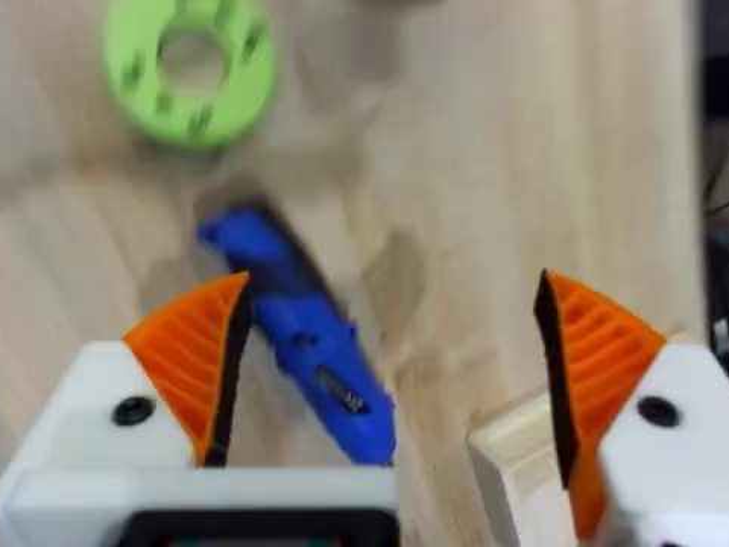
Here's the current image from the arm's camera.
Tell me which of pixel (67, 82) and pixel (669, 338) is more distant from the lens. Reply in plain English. I think pixel (669, 338).
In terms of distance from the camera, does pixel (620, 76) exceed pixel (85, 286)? Yes
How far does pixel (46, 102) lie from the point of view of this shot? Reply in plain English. Pixel (46, 102) sits about 29.6 centimeters away.
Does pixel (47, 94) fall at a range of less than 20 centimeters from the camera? No
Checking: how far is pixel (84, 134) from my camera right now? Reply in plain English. Close to 30.6 centimeters.
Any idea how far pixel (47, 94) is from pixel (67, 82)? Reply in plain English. Roughly 1.2 centimeters in a straight line.
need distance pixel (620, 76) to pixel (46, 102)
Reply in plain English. The distance is about 38.9 centimeters.
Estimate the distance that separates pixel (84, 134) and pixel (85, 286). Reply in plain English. About 8.6 centimeters apart.
